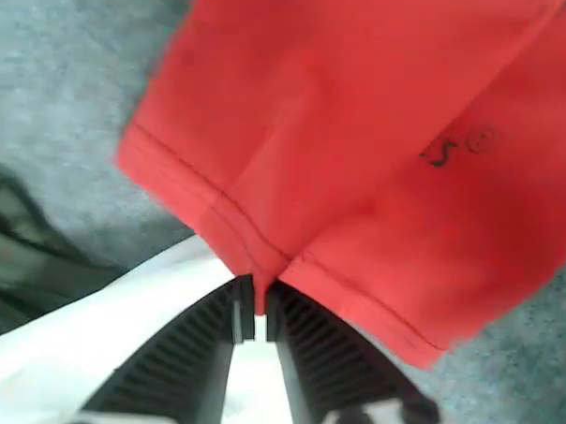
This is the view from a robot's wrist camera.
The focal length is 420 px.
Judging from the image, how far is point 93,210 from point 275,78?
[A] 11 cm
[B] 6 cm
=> [A]
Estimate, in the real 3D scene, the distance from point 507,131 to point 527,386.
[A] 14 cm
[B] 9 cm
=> [A]
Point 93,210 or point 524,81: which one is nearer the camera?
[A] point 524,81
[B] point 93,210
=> [A]
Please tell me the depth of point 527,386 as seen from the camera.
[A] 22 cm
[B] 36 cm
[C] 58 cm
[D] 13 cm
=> [A]
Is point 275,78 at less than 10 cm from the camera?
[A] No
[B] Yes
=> [A]
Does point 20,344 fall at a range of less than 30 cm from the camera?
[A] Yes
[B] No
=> [A]
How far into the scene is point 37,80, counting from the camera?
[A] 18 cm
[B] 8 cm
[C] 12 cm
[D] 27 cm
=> [A]
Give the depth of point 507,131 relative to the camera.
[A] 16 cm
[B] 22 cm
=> [A]
